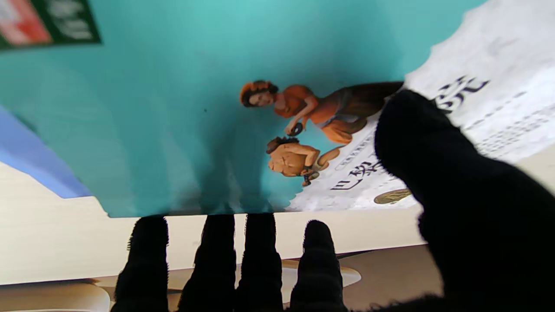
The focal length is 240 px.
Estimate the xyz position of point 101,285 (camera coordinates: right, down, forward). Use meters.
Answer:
(-0.251, 0.195, 0.352)

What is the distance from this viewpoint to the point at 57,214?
6.62 inches

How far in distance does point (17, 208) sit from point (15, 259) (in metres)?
0.122

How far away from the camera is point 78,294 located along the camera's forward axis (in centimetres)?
33.0

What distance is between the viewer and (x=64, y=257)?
0.232 meters

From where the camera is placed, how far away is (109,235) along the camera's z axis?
0.664 ft

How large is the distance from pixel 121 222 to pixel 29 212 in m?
0.057

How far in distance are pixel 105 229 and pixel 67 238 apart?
0.038 m

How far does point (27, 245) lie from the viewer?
20.2cm

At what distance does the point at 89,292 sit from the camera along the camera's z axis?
33.8 centimetres

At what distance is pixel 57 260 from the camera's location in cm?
23.8

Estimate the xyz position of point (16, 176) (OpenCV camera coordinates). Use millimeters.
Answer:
(-143, 12, 132)

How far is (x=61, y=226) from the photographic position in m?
0.183
